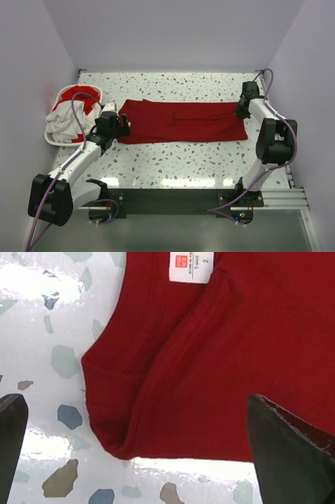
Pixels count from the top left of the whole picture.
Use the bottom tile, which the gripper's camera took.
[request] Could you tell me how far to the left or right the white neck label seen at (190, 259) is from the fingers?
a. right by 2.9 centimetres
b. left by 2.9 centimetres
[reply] a
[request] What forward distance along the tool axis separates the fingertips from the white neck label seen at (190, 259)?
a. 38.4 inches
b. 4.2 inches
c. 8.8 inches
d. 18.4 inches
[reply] b
